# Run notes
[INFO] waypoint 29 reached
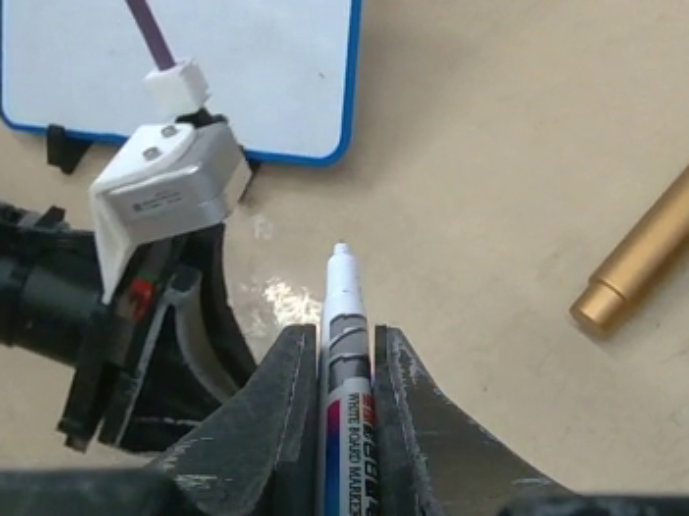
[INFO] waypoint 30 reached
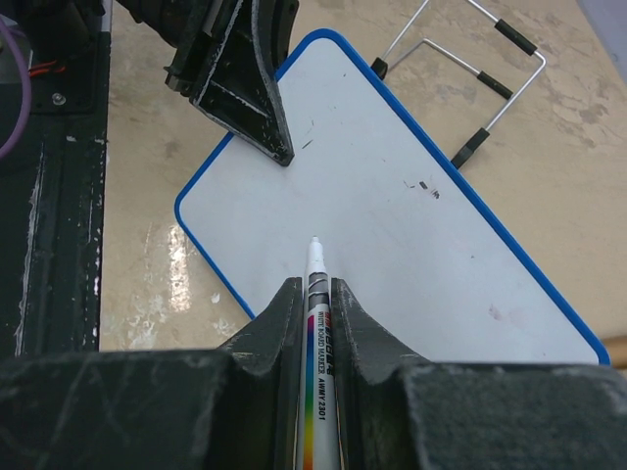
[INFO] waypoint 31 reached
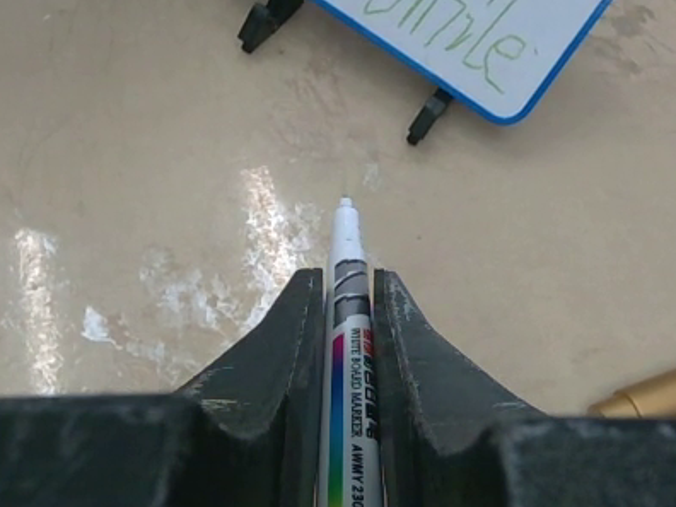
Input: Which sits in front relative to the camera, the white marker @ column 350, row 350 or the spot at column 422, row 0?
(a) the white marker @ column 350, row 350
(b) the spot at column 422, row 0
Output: a
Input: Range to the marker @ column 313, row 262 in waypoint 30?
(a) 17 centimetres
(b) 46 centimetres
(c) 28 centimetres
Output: a
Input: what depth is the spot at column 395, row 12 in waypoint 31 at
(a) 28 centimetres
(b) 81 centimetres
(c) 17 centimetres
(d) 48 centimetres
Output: d
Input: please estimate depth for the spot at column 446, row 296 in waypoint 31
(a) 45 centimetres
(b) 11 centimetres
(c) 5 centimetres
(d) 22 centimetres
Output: a
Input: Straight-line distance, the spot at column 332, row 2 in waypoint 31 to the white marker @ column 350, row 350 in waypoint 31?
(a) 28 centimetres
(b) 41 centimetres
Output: b
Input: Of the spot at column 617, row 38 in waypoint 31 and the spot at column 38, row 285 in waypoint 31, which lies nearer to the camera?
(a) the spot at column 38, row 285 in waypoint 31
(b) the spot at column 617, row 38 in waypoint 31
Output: a
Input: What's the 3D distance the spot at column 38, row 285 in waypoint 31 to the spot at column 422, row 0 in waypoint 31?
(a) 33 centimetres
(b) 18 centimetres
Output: a
